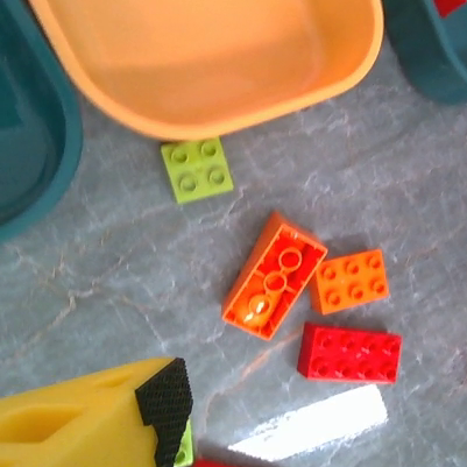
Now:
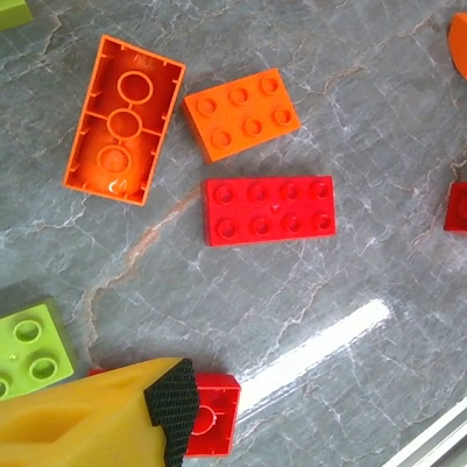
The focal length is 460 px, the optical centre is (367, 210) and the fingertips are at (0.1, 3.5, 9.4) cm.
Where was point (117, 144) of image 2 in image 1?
[264, 294]
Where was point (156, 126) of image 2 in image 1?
[295, 287]
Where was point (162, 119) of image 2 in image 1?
[301, 283]
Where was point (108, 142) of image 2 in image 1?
[260, 291]
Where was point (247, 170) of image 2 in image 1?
[339, 318]
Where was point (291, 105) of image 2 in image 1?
[385, 279]
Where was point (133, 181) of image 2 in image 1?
[266, 320]
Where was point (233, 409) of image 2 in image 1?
out of view
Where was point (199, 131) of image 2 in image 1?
[319, 290]
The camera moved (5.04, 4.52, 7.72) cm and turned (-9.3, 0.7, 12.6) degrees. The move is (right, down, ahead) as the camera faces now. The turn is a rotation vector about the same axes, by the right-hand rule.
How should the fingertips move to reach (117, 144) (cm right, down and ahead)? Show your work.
In image 1: (264, 294)
Lens distortion: small
Without the rotation = (264, 294) rotated by (9.3, -0.7, -12.6) degrees = (273, 240)
Shift in x = 273 - 117 = 156 px
Pixels from centre = 273 - 367 = -94 px
Depth = (focal length · move right - pixels from centre · move ahead) / shift = (460 · 5.04 - (-94) · 7.72) / 156 = (2318.4 - (-725.68)) / 156 = 3044.08 / 156 = 19.5 cm
Right of the camera = (x - centre x) · depth / focal length = (117 - 367) · 19.5 / 460 = -10.6 cm
Down from the camera = (y - centre y) · depth / focal length = (144 - 210) · 19.5 / 460 = -2.8 cm
From the fingertips = (right, down, depth) - fingertips = (-10.6, -2.8, 19.5) - (0.1, 3.5, 9.4) = (-10.7, -6.3, 10.1) cm
Is that point where the fingertips would close? no
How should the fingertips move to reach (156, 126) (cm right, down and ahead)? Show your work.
In image 1: (295, 287)
Lens distortion: small
Without the rotation = (295, 287) rotated by (9.3, -0.7, -12.6) degrees = (301, 226)
Shift in x = 301 - 156 = 145 px
Pixels from centre = 301 - 367 = -66 px
Depth = (focal length · move right - pixels from centre · move ahead) / shift = (460 · 5.04 - (-66) · 7.72) / 145 = (2318.4 - (-509.52)) / 145 = 2827.92 / 145 = 19.5 cm
Right of the camera = (x - centre x) · depth / focal length = (156 - 367) · 19.5 / 460 = -8.9 cm
Down from the camera = (y - centre y) · depth / focal length = (126 - 210) · 19.5 / 460 = -3.6 cm
From the fingertips = (right, down, depth) - fingertips = (-8.9, -3.6, 19.5) - (0.1, 3.5, 9.4) = (-9.0, -7.1, 10.1) cm
Is that point where the fingertips would close? no
